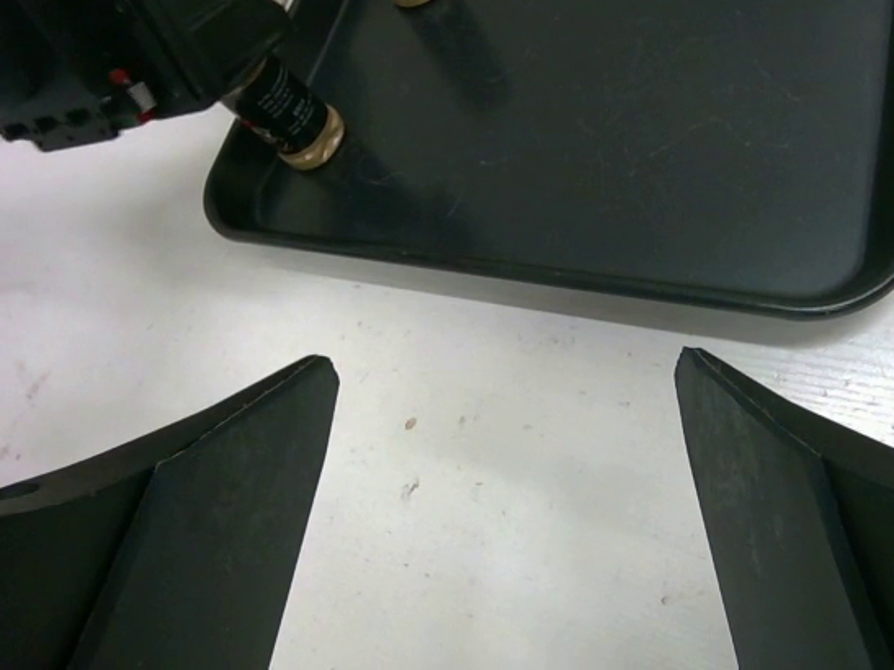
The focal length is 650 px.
1. How far forward is the black plastic tray seen at [662, 90], measured from the fingertips along where the gripper points in inches? Digits only.
7.2
2. what sideways move puts the gripper in line with the black plastic tray seen at [662, 90] in inches? Digits only. Count right as positive.
2.8
